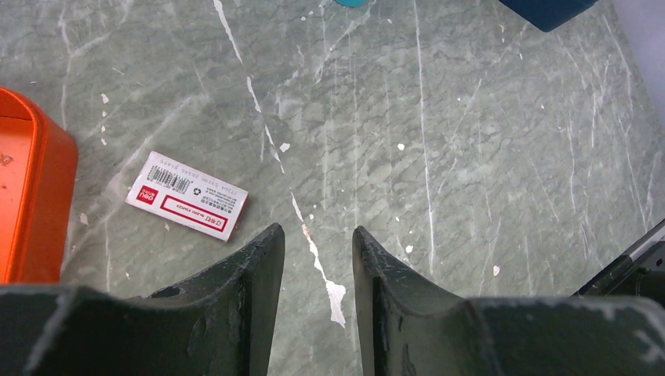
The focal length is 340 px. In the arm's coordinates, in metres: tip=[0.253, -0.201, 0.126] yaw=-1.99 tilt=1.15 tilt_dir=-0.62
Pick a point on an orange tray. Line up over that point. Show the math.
Orange tray: at (38, 146)
Spot straight below the gripper: (262, 243)
Offset right in the image ≈ -0.125 m
Offset up in the image ≈ 0.040 m
Image right, in the arm's axes = (cos(yaw), sin(yaw)) = (cos(-1.99), sin(-1.99)) = (-0.407, -0.913)
Image up, in the arm's axes = (-sin(yaw), cos(yaw)) = (0.913, -0.407)
Move = offset right × image right + offset up × image up = -0.125 × (-0.407, -0.913) + 0.040 × (0.913, -0.407) = (0.087, 0.098) m
Goal = tip + move = (0.253, -0.201) + (0.087, 0.098) = (0.340, -0.103) m
Distance to move = √(0.087² + 0.098²) = 0.131 m
Lined up before the move (within 0.02 m)? 0.131 ≥ 0.02, so no
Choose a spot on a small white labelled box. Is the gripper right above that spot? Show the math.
Small white labelled box: at (176, 192)
Spot straight below the gripper: (262, 243)
Offset right in the image ≈ -0.062 m
Offset up in the image ≈ 0.031 m
Image right, in the arm's axes = (cos(yaw), sin(yaw)) = (cos(-1.99), sin(-1.99)) = (-0.407, -0.913)
Image up, in the arm's axes = (-sin(yaw), cos(yaw)) = (0.913, -0.407)
Move = offset right × image right + offset up × image up = -0.062 × (-0.407, -0.913) + 0.031 × (0.913, -0.407) = (0.054, 0.044) m
Goal = tip + move = (0.253, -0.201) + (0.054, 0.044) = (0.307, -0.157) m
Distance to move = √(0.054² + 0.044²) = 0.070 m
Lined up (within 0.02 m)? 0.070 ≥ 0.02, so no
